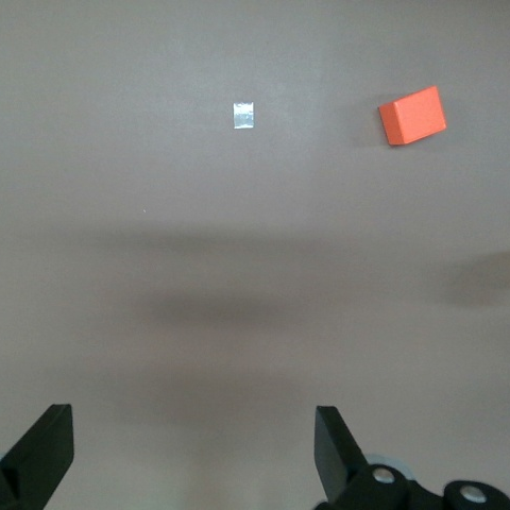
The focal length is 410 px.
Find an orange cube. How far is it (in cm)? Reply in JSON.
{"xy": [412, 117], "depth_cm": 45.5}
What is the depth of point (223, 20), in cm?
47.1
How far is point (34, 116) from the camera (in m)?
0.501
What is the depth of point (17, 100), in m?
0.497
